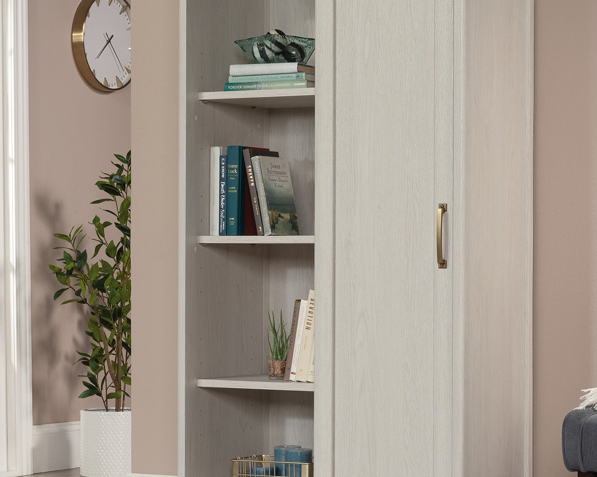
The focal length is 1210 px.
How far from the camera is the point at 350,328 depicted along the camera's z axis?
10.4 ft

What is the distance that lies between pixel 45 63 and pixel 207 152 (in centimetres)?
213

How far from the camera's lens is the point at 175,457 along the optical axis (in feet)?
12.5

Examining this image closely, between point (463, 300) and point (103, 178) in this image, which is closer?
point (463, 300)

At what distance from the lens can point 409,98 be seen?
3125 millimetres

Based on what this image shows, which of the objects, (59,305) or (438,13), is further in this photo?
(59,305)

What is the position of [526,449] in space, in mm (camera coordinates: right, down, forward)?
(624, 579, 3302)

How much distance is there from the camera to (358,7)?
126 inches

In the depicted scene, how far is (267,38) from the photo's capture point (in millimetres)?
3427

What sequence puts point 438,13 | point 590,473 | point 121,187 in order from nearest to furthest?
point 590,473 → point 438,13 → point 121,187

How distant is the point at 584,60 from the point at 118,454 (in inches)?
106

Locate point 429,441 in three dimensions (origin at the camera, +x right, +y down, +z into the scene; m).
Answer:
(0.33, 0.52, 3.08)

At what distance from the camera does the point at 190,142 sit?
3.39 meters

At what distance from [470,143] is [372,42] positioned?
379mm

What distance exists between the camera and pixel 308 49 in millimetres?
3473

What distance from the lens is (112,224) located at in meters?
5.21

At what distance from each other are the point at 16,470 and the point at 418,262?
2679mm

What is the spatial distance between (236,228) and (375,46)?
0.66 metres

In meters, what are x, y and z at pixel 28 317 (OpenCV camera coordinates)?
(-1.15, 0.34, 5.20)

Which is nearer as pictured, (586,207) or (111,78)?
(586,207)

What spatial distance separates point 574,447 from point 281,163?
1.33 metres

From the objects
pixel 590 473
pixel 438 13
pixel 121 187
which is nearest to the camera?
pixel 590 473

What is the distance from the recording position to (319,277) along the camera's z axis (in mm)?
3209
